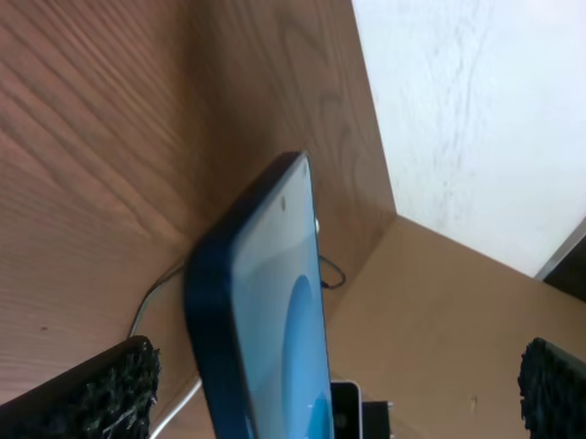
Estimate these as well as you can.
Based on the wrist camera, what up or down move of the end effector aligns it with the phone @ [252, 285]?
A: down 1.1 in
B: up 1.1 in
B: up 1.1 in
side-to-side offset of the phone @ [252, 285] from fingertips
left 0.6 in
